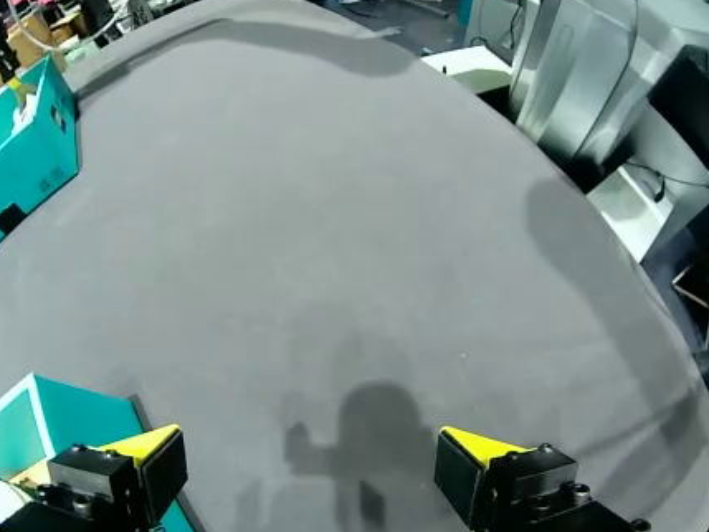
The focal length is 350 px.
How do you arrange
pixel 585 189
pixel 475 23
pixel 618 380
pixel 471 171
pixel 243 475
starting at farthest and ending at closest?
1. pixel 475 23
2. pixel 585 189
3. pixel 471 171
4. pixel 618 380
5. pixel 243 475

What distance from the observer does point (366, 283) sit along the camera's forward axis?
348 mm

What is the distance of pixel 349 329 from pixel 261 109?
1.164 feet

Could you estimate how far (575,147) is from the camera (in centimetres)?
70.4

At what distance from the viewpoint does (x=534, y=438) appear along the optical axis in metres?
0.278

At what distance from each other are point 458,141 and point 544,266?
0.203m

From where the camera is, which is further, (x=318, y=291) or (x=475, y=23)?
(x=475, y=23)

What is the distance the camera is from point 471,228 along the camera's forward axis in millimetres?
381

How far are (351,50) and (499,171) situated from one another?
35.7 cm

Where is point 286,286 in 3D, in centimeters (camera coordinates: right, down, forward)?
(-6.7, 2.0, 34.4)

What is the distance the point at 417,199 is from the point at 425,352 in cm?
17.8

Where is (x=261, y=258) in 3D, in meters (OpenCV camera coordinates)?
(-0.096, -0.009, 0.358)

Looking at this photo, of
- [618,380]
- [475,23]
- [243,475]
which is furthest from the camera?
[475,23]

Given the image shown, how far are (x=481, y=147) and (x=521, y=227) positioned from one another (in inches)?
5.16

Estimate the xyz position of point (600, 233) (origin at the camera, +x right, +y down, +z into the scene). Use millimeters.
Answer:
(336, -54, 390)

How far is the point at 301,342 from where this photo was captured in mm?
318

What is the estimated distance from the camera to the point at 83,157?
1.468 ft

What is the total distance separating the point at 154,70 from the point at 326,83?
0.393 m

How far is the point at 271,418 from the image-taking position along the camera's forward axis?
28.5 centimetres

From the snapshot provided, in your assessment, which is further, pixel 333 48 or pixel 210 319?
pixel 333 48

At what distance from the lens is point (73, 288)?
33.7 cm

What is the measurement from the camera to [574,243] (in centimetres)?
38.0

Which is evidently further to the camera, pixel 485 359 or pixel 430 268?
pixel 430 268
